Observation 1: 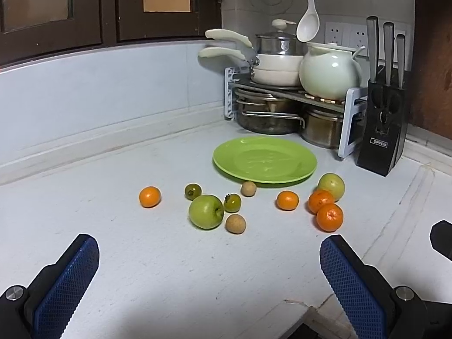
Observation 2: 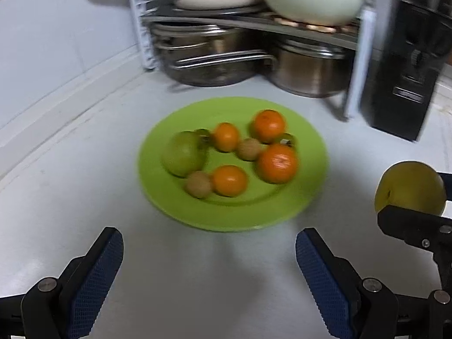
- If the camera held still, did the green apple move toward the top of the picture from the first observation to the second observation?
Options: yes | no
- yes
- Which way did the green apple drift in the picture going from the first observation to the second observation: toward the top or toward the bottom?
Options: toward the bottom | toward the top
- toward the top
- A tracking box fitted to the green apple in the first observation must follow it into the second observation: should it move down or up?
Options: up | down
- up
